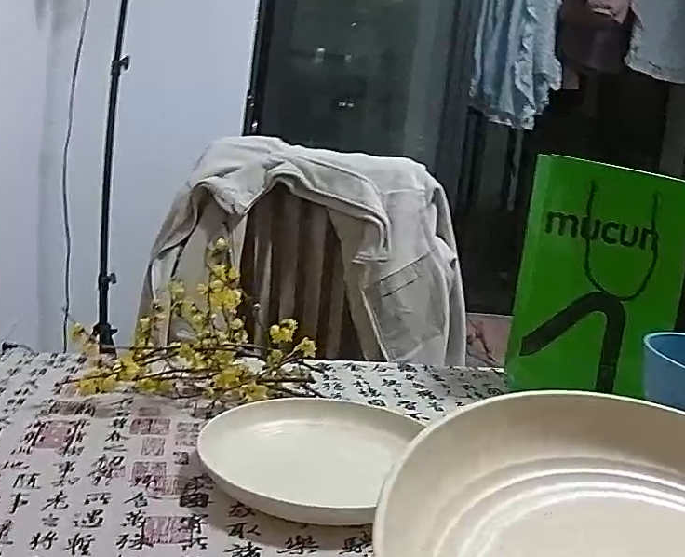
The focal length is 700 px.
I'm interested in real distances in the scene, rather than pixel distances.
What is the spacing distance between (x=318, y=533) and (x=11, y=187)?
155.8 centimetres

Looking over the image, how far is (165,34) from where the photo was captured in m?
1.85

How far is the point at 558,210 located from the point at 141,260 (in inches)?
56.67

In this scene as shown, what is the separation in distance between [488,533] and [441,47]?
222.2cm

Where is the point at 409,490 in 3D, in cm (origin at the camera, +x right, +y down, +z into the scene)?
(1.6, 5.2, 16.6)

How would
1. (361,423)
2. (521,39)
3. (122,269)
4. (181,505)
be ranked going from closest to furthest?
1. (181,505)
2. (361,423)
3. (122,269)
4. (521,39)

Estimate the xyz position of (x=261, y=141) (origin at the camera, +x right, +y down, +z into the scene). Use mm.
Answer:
(-167, -283, 1402)

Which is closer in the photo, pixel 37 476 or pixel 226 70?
pixel 37 476

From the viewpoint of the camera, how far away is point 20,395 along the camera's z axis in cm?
64.3

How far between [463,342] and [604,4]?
6.314ft

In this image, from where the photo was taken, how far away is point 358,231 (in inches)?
55.62

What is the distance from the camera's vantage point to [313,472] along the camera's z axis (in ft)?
1.76

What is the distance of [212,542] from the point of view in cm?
42.7

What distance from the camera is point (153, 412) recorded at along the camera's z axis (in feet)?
2.07

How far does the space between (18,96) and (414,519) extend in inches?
71.54

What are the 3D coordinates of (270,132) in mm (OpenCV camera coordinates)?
(-230, -465, 2170)

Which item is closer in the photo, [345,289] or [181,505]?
[181,505]

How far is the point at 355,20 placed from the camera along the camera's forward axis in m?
2.17

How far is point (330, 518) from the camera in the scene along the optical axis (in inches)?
17.37

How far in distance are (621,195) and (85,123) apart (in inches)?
59.89

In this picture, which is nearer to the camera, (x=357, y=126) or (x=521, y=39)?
(x=357, y=126)

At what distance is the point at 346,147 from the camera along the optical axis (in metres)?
2.24

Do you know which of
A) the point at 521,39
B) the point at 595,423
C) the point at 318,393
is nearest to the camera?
the point at 595,423
